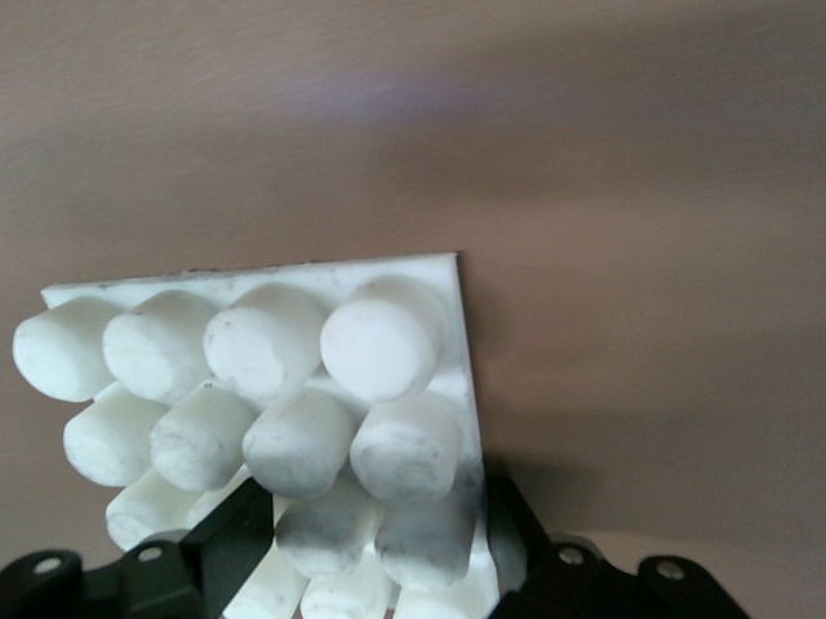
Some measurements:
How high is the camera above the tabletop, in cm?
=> 11.1
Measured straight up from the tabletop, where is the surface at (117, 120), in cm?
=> 0.0
